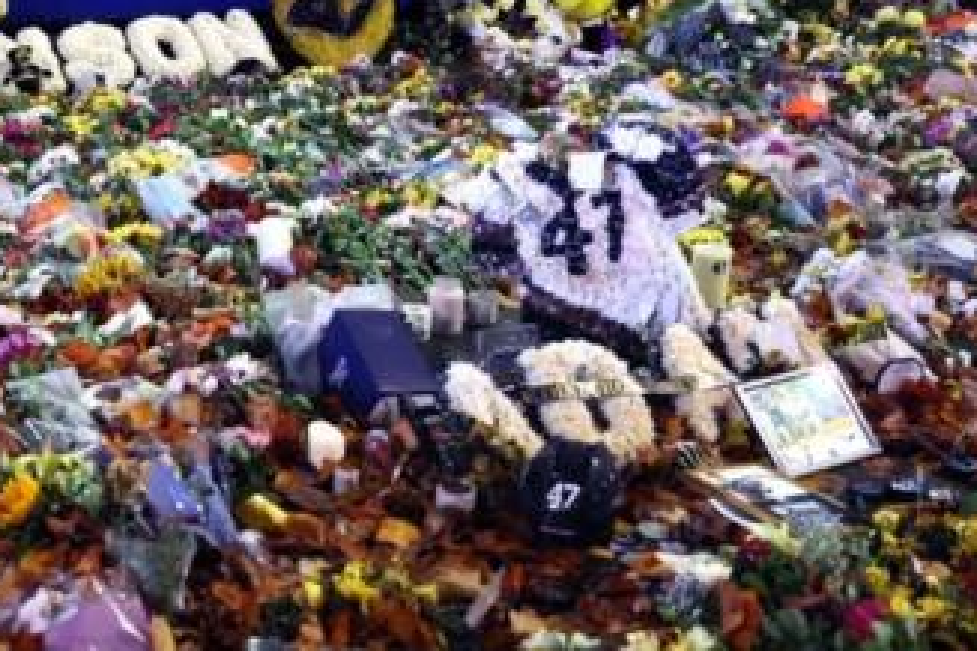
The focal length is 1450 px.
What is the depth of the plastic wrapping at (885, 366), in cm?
398.8
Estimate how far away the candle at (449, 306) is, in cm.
416.8
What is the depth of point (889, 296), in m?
4.45
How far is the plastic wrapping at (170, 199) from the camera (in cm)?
523.4
